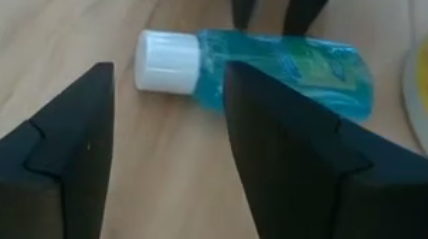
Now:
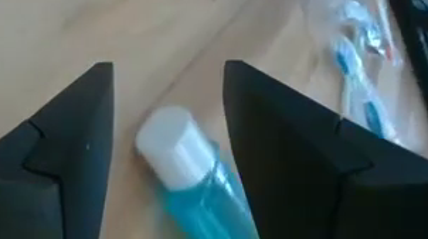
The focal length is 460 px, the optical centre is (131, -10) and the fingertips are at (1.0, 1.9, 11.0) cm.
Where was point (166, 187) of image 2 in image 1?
[188, 94]
